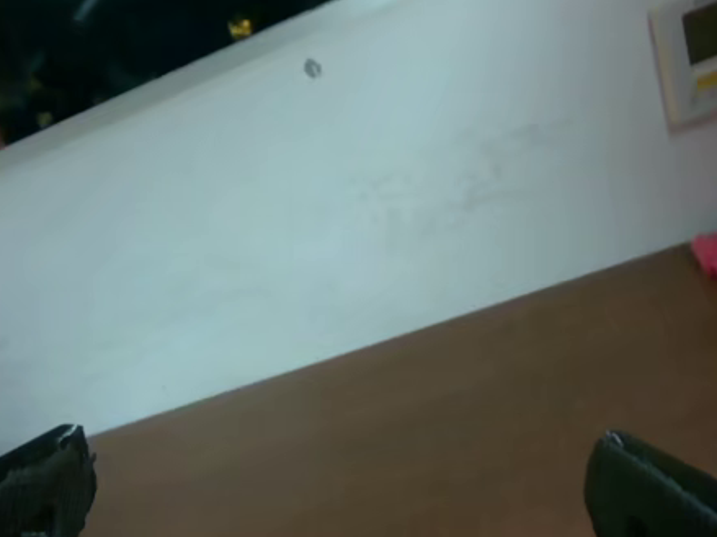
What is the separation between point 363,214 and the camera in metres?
0.625

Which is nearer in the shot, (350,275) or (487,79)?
(487,79)

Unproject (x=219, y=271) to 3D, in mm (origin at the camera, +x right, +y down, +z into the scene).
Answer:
(-172, 4, 650)

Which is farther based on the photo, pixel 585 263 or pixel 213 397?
pixel 213 397

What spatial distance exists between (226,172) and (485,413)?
38.3 centimetres

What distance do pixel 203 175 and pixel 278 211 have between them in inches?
3.79

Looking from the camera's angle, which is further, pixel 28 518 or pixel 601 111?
pixel 601 111

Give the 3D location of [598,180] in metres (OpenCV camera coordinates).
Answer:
(0.273, -0.101, 0.610)

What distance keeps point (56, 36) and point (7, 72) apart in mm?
73

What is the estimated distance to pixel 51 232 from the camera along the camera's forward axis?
2.078ft

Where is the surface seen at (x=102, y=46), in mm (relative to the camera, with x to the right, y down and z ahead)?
(-280, -243, 562)

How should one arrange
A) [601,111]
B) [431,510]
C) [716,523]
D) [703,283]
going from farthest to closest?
[601,111], [703,283], [431,510], [716,523]

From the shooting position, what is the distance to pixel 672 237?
24.85 inches

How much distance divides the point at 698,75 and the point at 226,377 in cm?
65.0

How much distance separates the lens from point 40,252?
643mm

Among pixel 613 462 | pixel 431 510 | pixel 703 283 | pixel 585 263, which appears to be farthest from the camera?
pixel 585 263

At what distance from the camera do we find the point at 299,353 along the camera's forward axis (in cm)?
68.7

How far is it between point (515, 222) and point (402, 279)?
0.149 meters

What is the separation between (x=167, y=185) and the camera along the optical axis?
0.613m

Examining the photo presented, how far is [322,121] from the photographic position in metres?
0.589

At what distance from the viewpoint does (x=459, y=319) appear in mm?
653

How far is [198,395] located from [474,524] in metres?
0.450

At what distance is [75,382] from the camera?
705 mm
